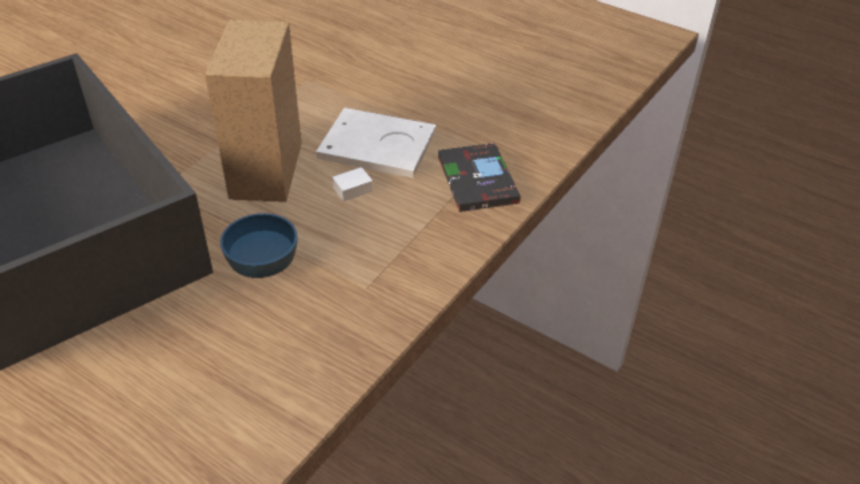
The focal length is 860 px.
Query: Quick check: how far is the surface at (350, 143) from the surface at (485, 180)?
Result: 154 mm
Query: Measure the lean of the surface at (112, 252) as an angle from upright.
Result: 0°
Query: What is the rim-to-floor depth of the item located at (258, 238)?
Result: 18 mm
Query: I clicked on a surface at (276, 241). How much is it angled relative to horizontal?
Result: 1°
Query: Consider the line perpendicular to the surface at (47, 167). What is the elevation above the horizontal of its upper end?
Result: 90°
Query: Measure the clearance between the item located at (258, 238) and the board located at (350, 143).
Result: 116 mm
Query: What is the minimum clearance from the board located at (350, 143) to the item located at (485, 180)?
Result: 15 mm
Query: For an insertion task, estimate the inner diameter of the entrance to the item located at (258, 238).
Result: 65 mm
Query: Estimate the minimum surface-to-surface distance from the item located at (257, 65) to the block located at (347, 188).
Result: 43 mm
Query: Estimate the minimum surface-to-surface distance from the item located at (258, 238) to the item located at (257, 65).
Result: 40 mm
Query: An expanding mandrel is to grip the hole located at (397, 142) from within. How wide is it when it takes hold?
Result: 38 mm
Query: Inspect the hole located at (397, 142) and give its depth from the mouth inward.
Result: 4 mm
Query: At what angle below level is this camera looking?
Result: 43°
